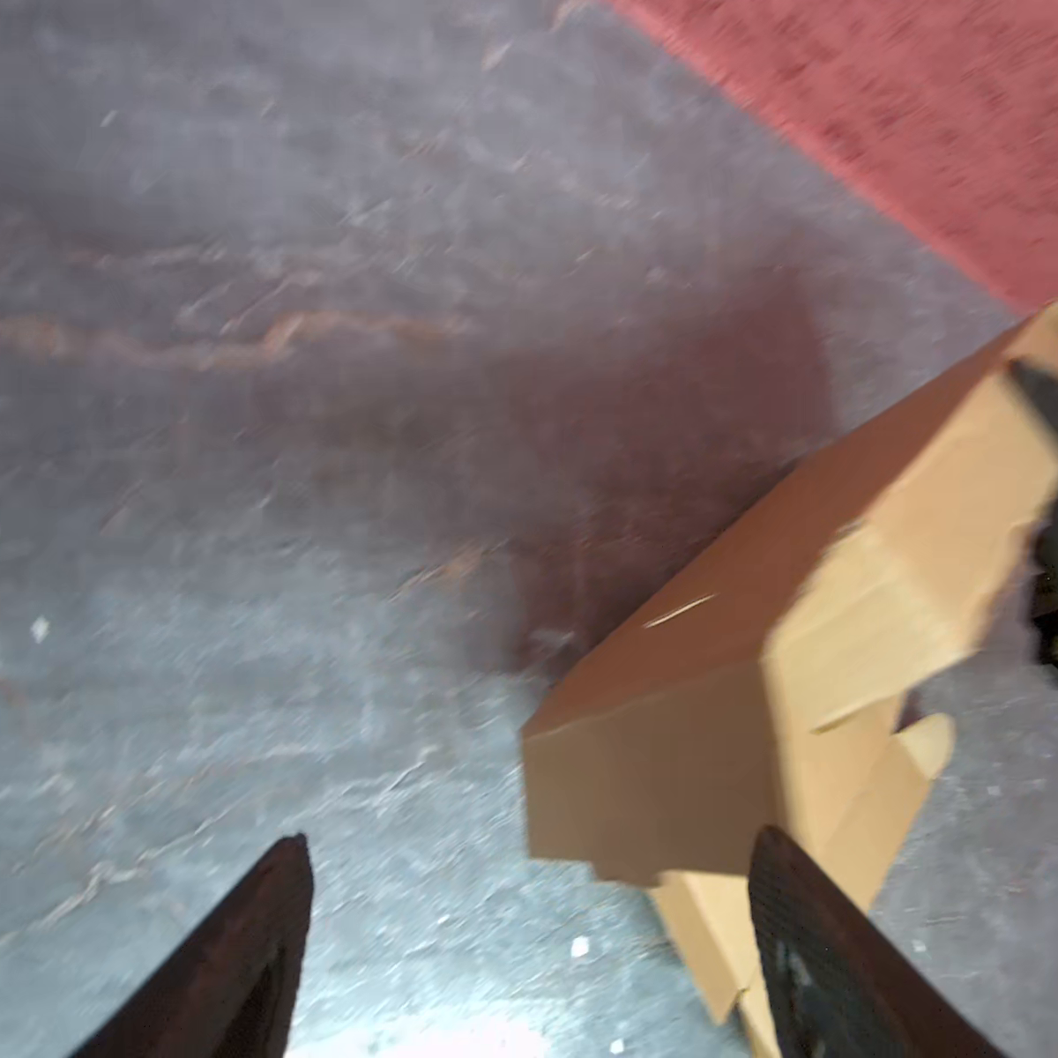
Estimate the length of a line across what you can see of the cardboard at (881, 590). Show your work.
True span ≈ 20.5 cm
Edge pixels: (581, 860), (1052, 438)
Span in the image = √((1052 - 581)² + (860 - 438)²) = 632 px
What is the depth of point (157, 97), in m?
0.231
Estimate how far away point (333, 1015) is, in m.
0.206
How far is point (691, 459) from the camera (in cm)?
34.3
